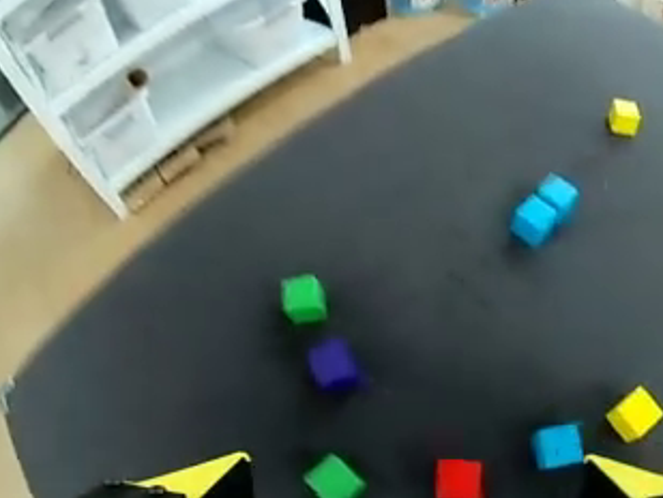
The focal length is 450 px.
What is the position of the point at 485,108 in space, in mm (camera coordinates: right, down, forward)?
(185, -179, 519)

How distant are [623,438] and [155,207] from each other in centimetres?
167.7

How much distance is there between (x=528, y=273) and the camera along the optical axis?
38.8 cm

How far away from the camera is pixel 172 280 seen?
474 millimetres

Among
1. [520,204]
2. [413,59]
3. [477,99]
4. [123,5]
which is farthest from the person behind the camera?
[123,5]

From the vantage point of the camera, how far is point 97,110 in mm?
1469

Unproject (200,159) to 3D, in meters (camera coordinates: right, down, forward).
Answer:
(-0.528, -0.357, 1.732)

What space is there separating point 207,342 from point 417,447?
0.22 meters

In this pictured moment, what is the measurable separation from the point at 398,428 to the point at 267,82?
164.7 centimetres

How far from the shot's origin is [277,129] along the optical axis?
1721 mm

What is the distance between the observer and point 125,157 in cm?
155.2

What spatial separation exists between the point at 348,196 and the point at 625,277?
295 mm

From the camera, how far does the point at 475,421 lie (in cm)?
32.8

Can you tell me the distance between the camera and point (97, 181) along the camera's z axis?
1506 mm

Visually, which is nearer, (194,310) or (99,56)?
(194,310)

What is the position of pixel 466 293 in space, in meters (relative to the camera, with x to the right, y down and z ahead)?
(0.121, 0.039, 0.392)

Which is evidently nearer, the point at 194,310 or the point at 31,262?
the point at 194,310

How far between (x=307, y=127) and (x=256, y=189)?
10.8cm

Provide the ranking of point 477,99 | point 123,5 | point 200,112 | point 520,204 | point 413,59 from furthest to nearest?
point 200,112
point 123,5
point 413,59
point 477,99
point 520,204

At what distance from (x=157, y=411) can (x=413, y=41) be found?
1.93 metres

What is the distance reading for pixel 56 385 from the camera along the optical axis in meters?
0.44

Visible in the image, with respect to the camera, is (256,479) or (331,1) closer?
(256,479)

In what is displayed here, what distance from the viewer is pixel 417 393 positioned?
352 mm
